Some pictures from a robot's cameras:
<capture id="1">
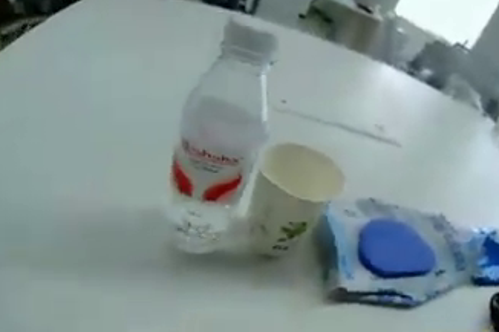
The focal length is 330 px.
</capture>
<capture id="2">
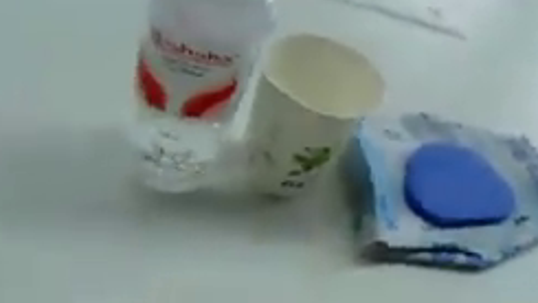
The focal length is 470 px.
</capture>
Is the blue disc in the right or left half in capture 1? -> Right
